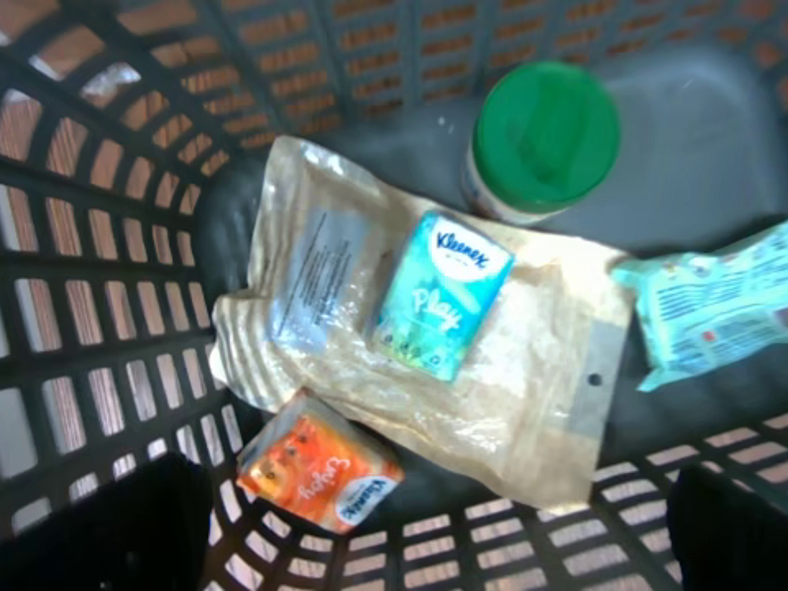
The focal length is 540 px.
If you faced the camera, which of your ears, left or right, would be farther from the green-lidded jar? Answer: right
Is a leftward sweep from the image centre the one that risks meeting the green-lidded jar? Answer: no
If fog creeps into the image from the bottom edge, which of the green-lidded jar or the small teal foil-wrapped packet at (455, 265) is swallowed first? Answer: the small teal foil-wrapped packet
